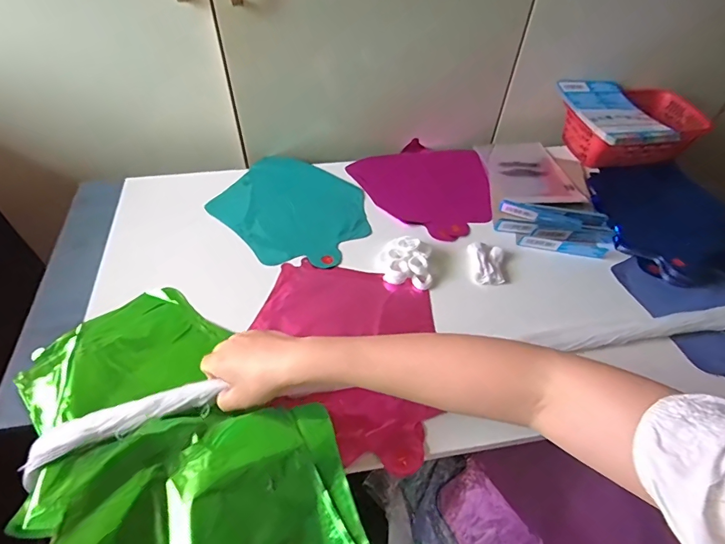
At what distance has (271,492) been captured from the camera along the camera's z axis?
338 millimetres

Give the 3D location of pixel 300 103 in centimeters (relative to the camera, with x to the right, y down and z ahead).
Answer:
(-11.9, -32.3, 81.2)

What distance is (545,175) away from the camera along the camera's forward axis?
72.9cm

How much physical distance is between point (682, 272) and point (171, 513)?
67.9cm

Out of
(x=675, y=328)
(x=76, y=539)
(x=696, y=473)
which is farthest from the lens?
(x=675, y=328)

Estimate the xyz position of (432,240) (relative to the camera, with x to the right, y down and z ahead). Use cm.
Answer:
(9.9, -4.5, 60.3)

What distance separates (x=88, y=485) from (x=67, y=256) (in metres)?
0.390

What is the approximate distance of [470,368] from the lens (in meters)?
0.331

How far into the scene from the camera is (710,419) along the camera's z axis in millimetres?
246

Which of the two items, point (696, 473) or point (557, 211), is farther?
point (557, 211)

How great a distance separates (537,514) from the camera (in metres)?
0.626

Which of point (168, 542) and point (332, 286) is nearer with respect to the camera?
point (168, 542)

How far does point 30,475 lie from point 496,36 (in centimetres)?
86.5

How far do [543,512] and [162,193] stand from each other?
2.453 ft

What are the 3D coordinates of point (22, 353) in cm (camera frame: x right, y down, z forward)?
(-39.7, 9.6, 49.4)

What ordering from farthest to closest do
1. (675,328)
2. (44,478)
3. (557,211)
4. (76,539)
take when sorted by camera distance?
(557,211) > (675,328) > (44,478) > (76,539)

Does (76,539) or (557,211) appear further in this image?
(557,211)

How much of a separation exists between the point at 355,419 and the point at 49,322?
1.319ft

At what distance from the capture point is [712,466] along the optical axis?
0.227 meters

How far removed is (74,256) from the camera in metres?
0.600

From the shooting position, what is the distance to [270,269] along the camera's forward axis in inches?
22.13

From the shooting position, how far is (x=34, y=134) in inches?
28.77

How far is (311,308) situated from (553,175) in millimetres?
490
